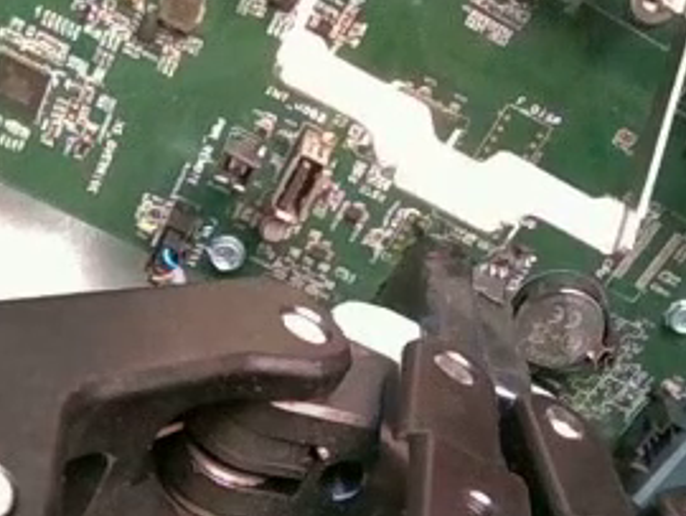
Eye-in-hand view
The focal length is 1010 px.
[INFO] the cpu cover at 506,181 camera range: 202 millimetres
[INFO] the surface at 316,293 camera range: 224 millimetres
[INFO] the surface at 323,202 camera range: 214 millimetres
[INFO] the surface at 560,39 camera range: 196 millimetres
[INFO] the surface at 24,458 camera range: 74 millimetres
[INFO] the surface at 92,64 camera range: 204 millimetres
